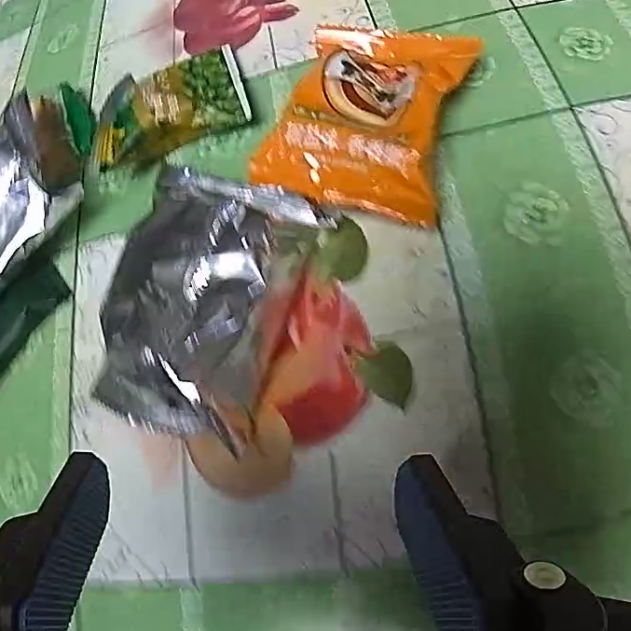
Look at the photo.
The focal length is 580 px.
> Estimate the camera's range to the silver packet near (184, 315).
17.6 cm
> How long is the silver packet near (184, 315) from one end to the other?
8.9 cm
